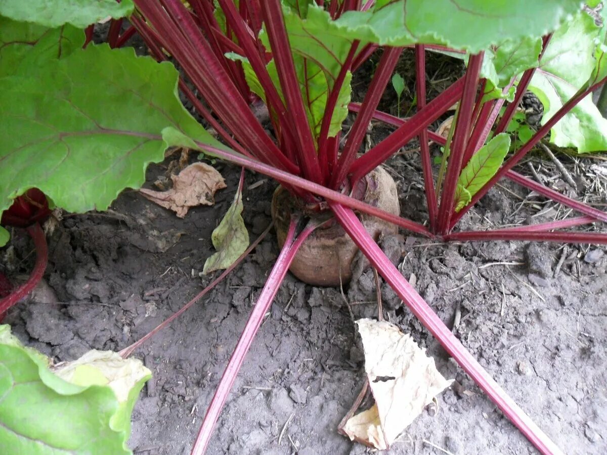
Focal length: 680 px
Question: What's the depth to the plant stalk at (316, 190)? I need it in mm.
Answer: 489 mm

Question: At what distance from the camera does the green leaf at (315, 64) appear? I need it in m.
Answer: 0.459 m

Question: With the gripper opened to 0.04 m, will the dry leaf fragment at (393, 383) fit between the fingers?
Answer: no

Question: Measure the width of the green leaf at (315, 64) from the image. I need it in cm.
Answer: 6.7 cm

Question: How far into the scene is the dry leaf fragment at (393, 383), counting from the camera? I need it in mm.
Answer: 475 mm

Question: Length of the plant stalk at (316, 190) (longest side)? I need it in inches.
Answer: 7.2 in

